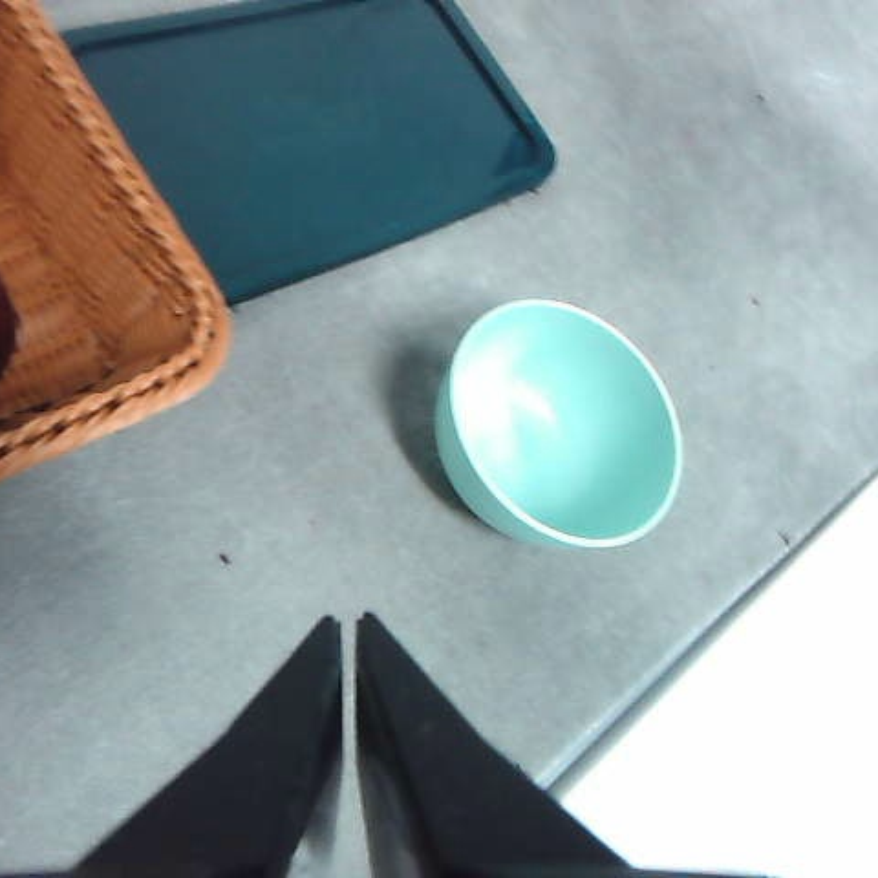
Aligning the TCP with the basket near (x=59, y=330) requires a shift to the left.
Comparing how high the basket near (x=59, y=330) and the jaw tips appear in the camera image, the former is higher.
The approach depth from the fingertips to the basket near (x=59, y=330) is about 0.24 m.
